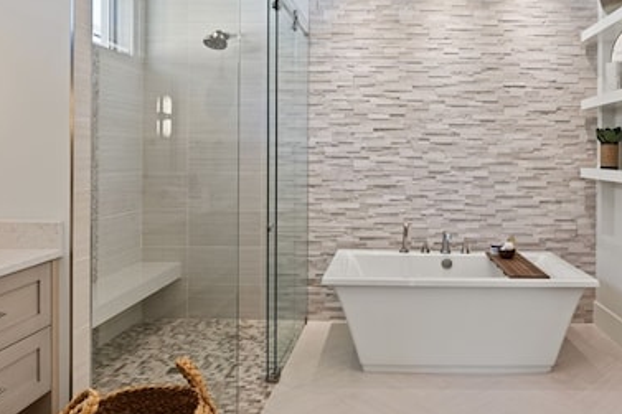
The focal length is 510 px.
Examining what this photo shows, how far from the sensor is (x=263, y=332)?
9.03 ft

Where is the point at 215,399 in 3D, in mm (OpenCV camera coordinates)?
(-377, 792, 2261)

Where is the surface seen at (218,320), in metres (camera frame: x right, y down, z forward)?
(-0.38, 0.48, 2.29)

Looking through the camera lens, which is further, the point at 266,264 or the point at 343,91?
the point at 343,91

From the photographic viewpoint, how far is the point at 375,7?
3502 millimetres

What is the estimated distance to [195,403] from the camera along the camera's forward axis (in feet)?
6.58

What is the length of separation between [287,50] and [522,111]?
1701 millimetres

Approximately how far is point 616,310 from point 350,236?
1854 mm

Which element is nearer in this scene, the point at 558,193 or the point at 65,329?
the point at 65,329

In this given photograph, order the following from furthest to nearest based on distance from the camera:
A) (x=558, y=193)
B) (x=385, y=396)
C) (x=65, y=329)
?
(x=558, y=193) → (x=385, y=396) → (x=65, y=329)

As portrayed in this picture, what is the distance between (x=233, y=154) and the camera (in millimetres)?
2273

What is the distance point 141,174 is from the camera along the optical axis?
217 cm

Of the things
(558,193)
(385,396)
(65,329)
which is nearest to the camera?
(65,329)

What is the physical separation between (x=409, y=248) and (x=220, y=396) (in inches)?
70.0

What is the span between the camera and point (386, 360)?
286 cm

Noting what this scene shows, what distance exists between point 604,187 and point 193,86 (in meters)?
2.80

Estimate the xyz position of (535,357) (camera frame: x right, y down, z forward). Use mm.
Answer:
(1243, 827, 2713)

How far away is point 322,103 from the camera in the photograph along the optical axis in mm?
3631

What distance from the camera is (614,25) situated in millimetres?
2909

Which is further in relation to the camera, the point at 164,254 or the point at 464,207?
the point at 464,207

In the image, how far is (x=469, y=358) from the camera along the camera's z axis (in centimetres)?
277

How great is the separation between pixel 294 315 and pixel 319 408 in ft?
3.27

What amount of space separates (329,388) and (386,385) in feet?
0.99
